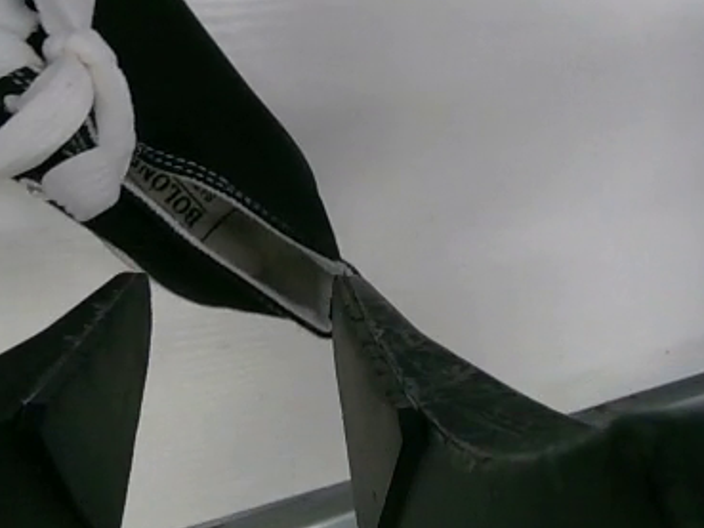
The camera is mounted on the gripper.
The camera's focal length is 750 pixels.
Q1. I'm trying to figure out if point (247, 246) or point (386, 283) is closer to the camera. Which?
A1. point (247, 246)

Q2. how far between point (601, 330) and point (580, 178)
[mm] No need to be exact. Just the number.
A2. 81

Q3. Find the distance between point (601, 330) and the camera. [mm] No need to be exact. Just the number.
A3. 369

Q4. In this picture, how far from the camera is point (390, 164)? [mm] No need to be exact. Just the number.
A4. 281

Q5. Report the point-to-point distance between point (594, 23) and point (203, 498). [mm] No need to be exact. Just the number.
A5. 244

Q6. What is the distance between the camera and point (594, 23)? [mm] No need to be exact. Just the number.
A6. 306

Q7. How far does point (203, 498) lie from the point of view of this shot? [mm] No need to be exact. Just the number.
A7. 290

